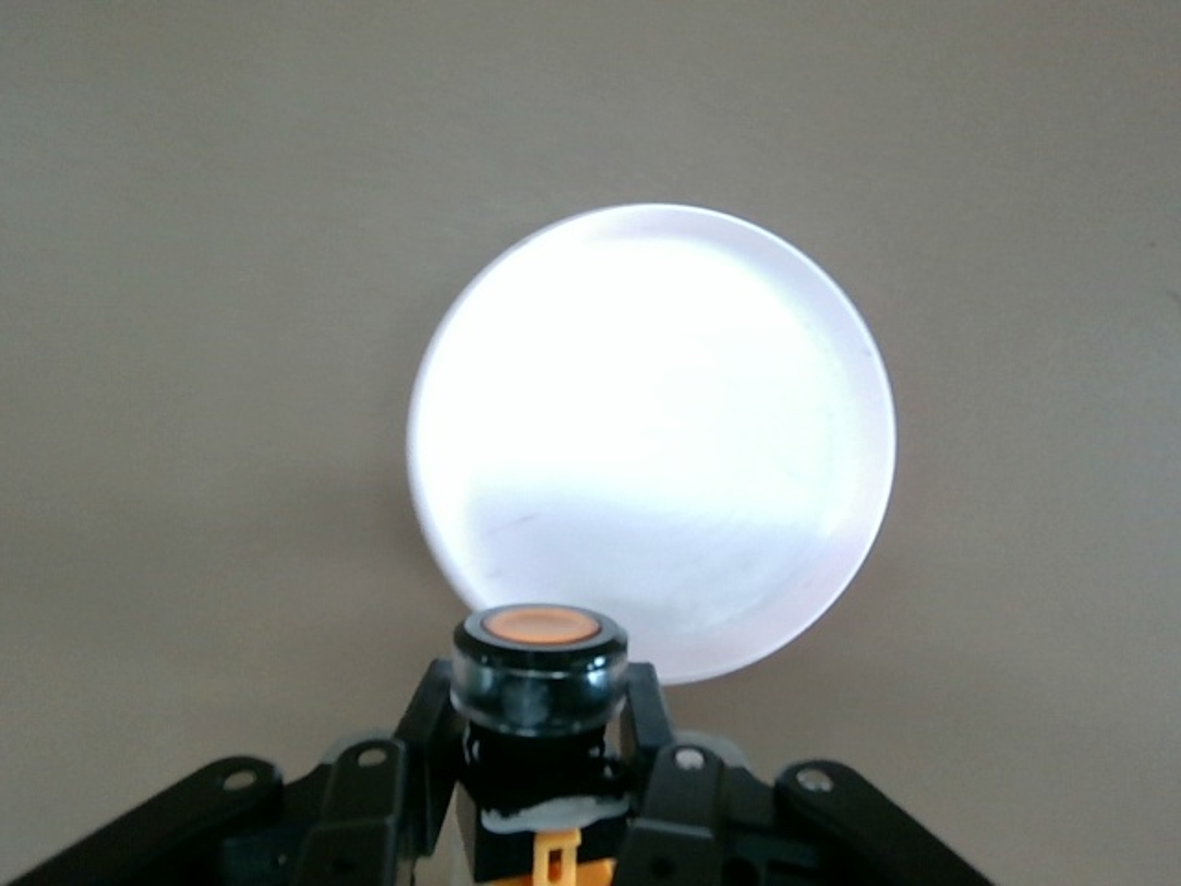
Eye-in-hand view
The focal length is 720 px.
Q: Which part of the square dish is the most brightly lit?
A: The dish is round, not square; its upper and middle area is brightest.
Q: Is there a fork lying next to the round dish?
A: No, there is no fork beside the dish.
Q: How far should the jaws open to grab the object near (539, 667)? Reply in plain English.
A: Just about 1.2 inches.
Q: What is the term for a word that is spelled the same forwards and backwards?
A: Such a word is called a palindrome.
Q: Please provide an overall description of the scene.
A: A shallow, pale, circular item rests on a plain greyish-brown surface, with strong light washing out much of its interior. In the foreground, black jointed gripper fingers meet around a dark cylindrical object with an orange top. A small yellow-orange part is visible beneath it.
